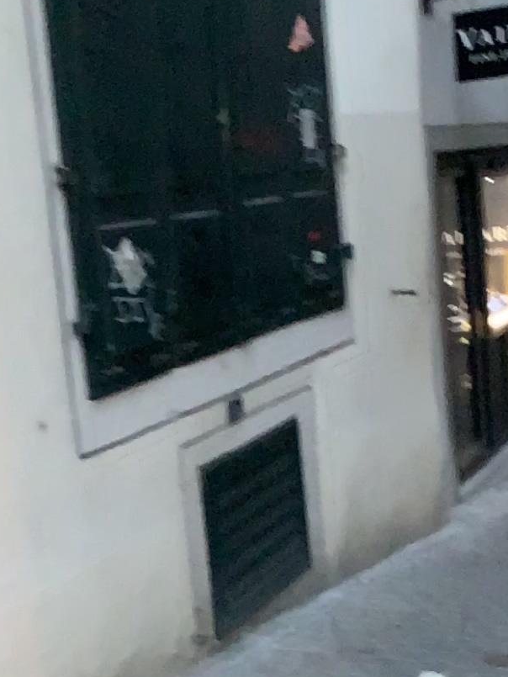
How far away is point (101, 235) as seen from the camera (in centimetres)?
411

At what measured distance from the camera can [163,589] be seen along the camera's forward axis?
4398 millimetres

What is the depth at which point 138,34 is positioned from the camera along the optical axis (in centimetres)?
433

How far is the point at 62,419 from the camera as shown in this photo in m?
3.91
